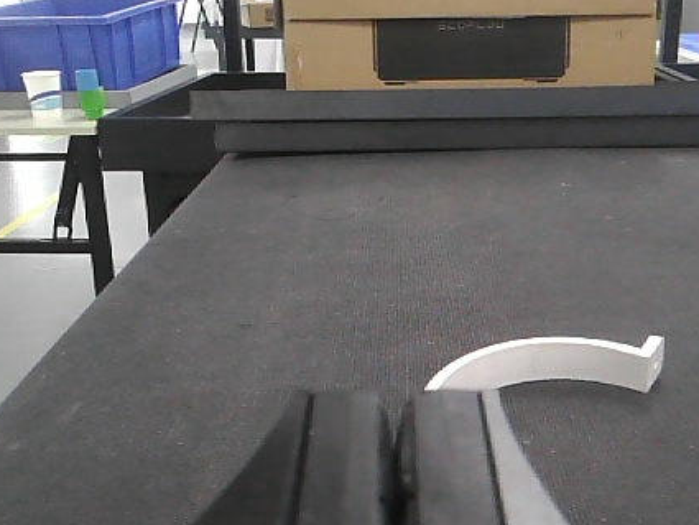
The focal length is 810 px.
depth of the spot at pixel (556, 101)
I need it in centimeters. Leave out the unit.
100.9
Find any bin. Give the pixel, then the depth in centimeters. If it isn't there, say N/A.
(78, 37), 168.9 cm
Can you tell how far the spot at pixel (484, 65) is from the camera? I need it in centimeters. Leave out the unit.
102.8
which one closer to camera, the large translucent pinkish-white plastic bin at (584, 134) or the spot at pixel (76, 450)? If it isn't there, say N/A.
N/A
